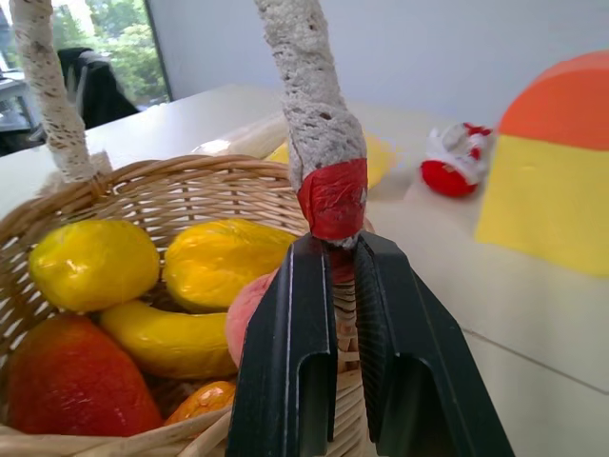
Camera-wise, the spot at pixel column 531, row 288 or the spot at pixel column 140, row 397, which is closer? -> The spot at pixel column 140, row 397.
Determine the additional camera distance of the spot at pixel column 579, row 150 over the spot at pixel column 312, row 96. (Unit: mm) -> Roughly 170 mm.
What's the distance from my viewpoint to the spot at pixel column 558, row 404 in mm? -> Roughly 198 mm.
